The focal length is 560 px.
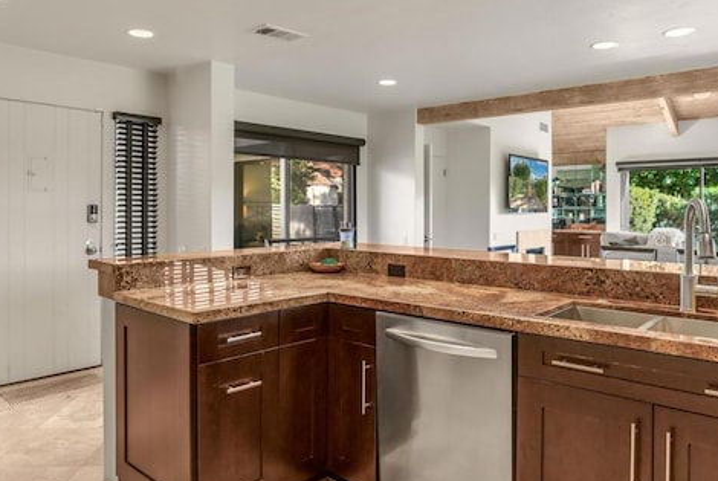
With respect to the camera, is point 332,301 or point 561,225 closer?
point 332,301

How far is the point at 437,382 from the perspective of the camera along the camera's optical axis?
7.08 ft

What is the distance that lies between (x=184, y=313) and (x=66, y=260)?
296 cm

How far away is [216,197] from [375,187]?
2.64 meters

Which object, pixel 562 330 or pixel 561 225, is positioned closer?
pixel 562 330

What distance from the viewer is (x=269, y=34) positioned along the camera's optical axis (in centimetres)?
390

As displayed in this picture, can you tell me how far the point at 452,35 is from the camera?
12.6ft

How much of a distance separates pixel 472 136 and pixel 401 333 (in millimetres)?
5712

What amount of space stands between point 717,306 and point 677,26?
2.31 m

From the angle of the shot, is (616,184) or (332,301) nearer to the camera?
(332,301)

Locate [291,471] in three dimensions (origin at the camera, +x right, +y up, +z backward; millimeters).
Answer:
(-292, -1002, -2447)

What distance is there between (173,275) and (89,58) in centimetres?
267

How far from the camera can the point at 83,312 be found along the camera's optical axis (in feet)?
15.3

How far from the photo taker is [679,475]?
1557 millimetres

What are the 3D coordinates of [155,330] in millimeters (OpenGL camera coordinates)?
(-801, -358, -2279)

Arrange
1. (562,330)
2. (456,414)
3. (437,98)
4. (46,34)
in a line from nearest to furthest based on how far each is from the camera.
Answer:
(562,330)
(456,414)
(46,34)
(437,98)

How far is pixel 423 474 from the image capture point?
87.5 inches

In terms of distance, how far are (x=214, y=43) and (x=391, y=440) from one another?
122 inches

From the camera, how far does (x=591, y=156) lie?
11.1 metres

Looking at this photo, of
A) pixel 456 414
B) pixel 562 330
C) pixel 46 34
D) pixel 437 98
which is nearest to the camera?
pixel 562 330

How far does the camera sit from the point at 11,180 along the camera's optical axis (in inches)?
168

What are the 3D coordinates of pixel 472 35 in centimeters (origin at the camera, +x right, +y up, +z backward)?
(79, 140, -384)

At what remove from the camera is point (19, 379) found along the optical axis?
4.37 m
